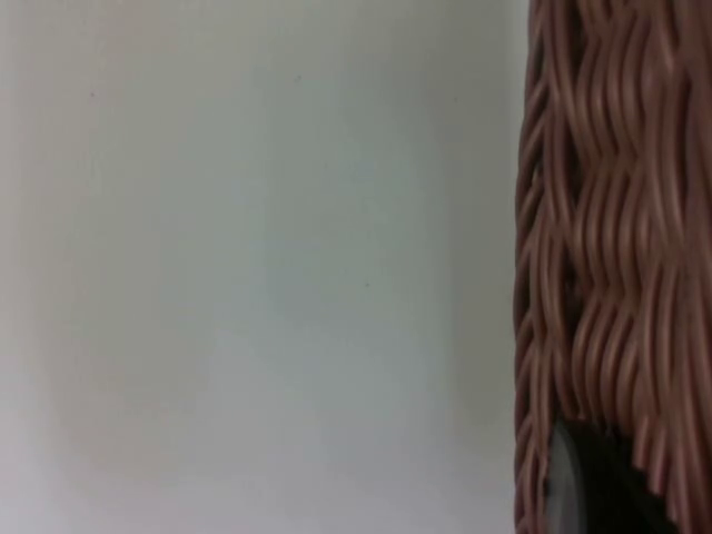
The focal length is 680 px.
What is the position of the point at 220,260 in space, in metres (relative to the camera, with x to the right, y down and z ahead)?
(-0.057, -0.007, 0.277)

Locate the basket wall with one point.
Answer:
[616,256]

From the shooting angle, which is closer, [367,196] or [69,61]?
[69,61]

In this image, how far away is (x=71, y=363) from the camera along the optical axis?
0.25 metres

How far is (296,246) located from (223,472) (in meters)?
0.10

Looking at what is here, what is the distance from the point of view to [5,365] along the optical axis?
0.804ft

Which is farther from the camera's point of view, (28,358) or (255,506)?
(255,506)

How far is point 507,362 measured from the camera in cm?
34.0

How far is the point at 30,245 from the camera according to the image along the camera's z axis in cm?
24.8

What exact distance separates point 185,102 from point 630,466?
215 millimetres

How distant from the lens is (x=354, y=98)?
302 millimetres

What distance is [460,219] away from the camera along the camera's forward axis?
0.33 m

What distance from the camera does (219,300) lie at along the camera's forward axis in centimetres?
27.7

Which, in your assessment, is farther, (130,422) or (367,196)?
(367,196)

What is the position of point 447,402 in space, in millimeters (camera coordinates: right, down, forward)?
(42, 59, 327)

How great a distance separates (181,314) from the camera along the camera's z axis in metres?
0.27

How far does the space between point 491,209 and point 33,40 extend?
20.8cm

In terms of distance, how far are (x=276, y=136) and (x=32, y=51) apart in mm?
94
